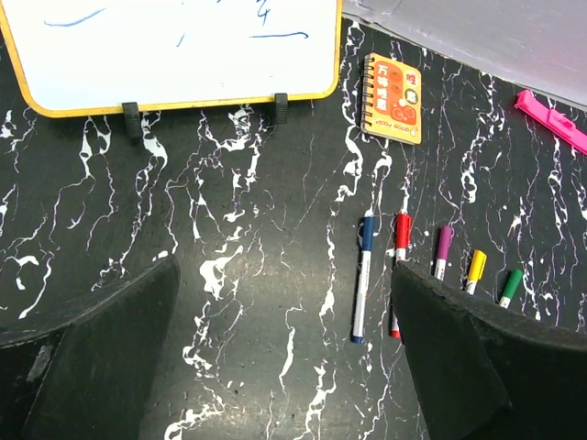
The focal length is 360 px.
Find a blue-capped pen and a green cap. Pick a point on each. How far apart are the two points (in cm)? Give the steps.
Blue-capped pen: pixel (370, 220), depth ≈ 40.6 cm
Green cap: pixel (516, 274), depth ≈ 45.9 cm
Offset across the image ≈ 21.4 cm
Depth offset = 45.9 - 40.6 = 5.3 cm
Straight-line distance = √(offset across the image² + depth offset²) = √(21.4² + 5.3²) = 22.0 cm
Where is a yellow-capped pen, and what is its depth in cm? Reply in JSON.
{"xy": [478, 265], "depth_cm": 43.9}
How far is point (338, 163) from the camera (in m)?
0.417
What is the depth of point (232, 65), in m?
0.346
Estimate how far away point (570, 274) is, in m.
0.497
